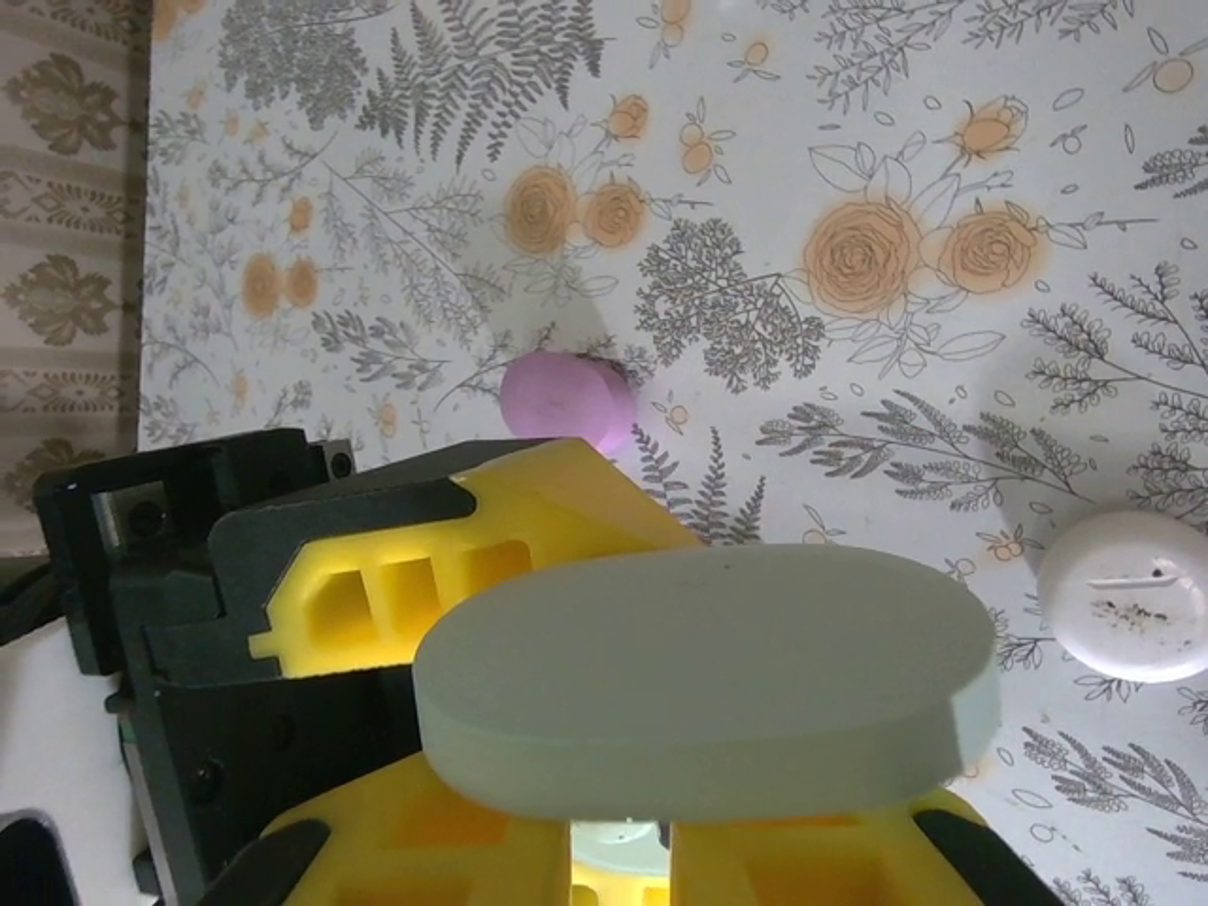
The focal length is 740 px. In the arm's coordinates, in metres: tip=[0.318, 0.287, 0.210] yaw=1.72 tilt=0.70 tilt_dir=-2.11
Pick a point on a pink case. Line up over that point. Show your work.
Pink case: at (567, 399)
Spot straight below the gripper: (919, 540)
Gap right in the image ≈ -0.128 m
Gap up in the image ≈ 0.055 m
Image right, in the arm's axes = (cos(yaw), sin(yaw)) = (cos(1.72), sin(1.72)) = (-0.149, 0.989)
Image up, in the arm's axes = (-sin(yaw), cos(yaw)) = (-0.989, -0.149)
Move = gap right × image right + gap up × image up = -0.128 × (-0.149, 0.989) + 0.055 × (-0.989, -0.149) = (-0.035, -0.135) m
New position = tip + move = (0.318, 0.287) + (-0.035, -0.135) = (0.283, 0.152) m
Distance to move = √((-0.035)² + (-0.135)²) = 0.139 m
Lined up before the move (within 0.02 m)? 0.139 ≥ 0.02, so no
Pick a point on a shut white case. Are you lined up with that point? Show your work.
Shut white case: at (1129, 595)
Spot straight below the gripper: (919, 540)
Gap right in the image ≈ 0.060 m
Gap up in the image ≈ -0.010 m
Image right, in the arm's axes = (cos(yaw), sin(yaw)) = (cos(1.72), sin(1.72)) = (-0.149, 0.989)
Image up, in the arm's axes = (-sin(yaw), cos(yaw)) = (-0.989, -0.149)
Move = gap right × image right + gap up × image up = 0.060 × (-0.149, 0.989) + (-0.010) × (-0.989, -0.149) = (0.001, 0.061) m
New position = tip + move = (0.318, 0.287) + (0.001, 0.061) = (0.319, 0.348) m
Distance to move = √(0.001² + 0.061²) = 0.061 m
Lined up (within 0.02 m)? 0.061 ≥ 0.02, so no
